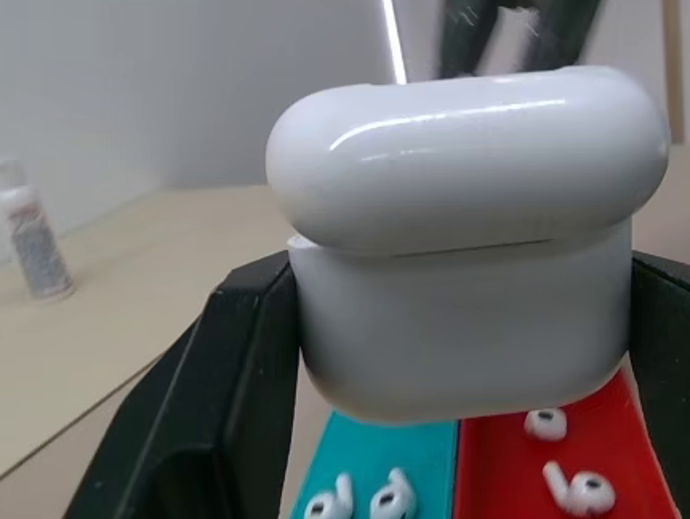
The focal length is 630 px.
Which is further off, the spot at column 353, row 191 or the spot at column 10, row 454?

The spot at column 10, row 454

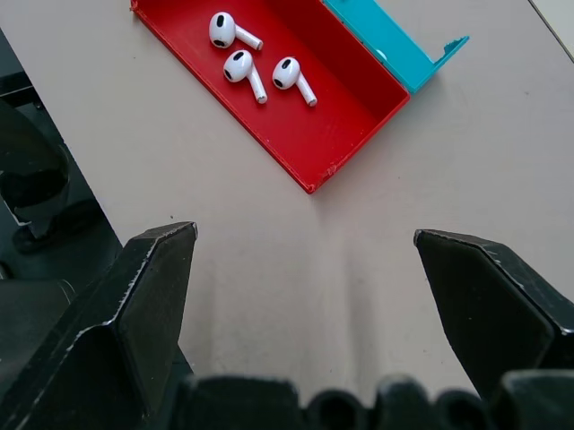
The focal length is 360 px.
Which is further off, the spot at column 348, row 176 or the spot at column 65, row 127?

The spot at column 348, row 176

